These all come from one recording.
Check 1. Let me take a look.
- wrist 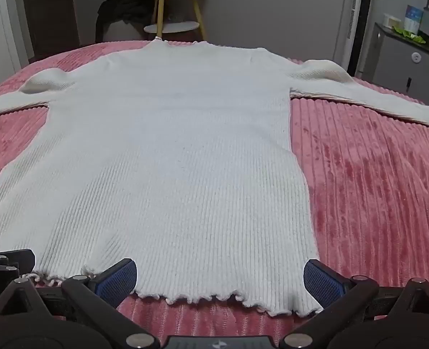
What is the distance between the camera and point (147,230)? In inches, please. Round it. 10
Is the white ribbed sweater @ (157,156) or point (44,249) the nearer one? point (44,249)
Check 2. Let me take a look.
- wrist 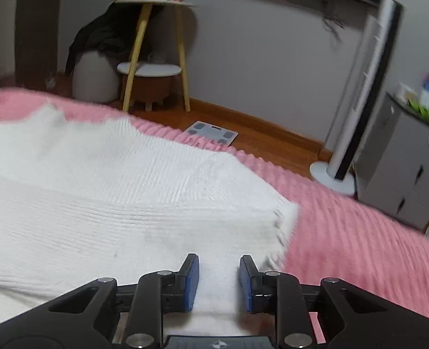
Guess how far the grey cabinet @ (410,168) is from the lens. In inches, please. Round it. 36
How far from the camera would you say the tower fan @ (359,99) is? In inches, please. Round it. 42
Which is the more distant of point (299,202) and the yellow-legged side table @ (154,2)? yellow-legged side table @ (154,2)
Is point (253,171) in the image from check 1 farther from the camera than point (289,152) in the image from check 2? no
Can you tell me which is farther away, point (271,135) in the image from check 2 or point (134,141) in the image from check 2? point (271,135) in the image from check 2
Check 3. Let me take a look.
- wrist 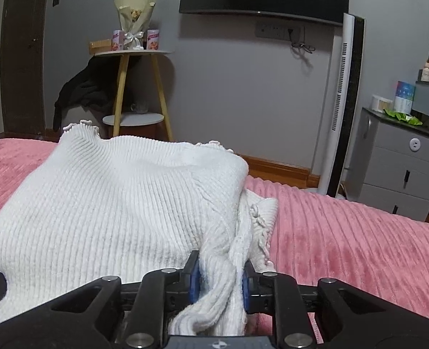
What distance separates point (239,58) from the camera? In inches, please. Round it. 59
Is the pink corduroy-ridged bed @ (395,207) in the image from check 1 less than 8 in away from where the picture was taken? no
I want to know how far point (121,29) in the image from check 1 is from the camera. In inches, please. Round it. 64
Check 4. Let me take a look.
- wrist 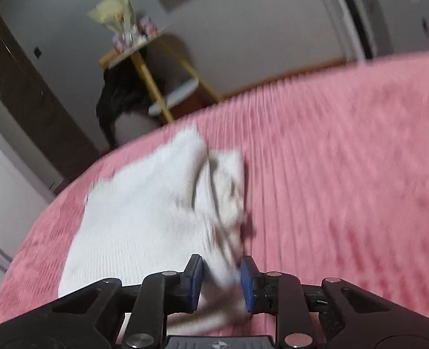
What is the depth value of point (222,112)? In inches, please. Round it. 16
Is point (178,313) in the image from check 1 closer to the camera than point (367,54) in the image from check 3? yes
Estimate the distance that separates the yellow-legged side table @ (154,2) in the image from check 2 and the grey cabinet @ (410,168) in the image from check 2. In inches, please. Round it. 56
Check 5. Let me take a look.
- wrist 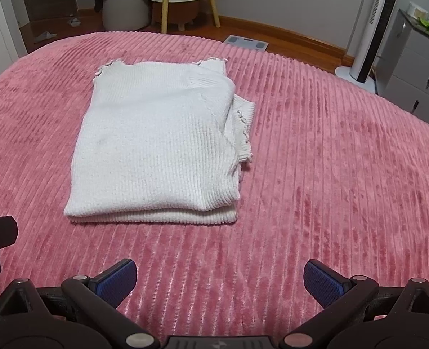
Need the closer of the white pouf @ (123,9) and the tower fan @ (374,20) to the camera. tower fan
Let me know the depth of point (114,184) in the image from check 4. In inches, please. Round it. 14
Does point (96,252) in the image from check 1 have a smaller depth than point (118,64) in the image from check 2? yes
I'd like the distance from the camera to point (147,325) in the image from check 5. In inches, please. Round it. 8
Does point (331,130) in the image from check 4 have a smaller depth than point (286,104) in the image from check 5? yes
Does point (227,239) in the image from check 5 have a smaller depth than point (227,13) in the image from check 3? yes
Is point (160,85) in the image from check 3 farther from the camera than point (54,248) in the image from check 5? yes
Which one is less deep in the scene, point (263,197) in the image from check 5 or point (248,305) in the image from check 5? point (248,305) in the image from check 5
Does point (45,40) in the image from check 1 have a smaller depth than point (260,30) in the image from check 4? no
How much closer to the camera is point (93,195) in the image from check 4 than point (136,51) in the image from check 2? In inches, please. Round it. 36
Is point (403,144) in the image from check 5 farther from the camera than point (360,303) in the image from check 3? yes
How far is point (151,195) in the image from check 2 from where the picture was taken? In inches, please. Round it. 8
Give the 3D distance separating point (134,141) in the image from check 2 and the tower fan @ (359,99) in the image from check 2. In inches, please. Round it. 45
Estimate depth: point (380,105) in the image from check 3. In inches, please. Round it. 45
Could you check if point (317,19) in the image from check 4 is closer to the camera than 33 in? no
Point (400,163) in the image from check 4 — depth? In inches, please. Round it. 7
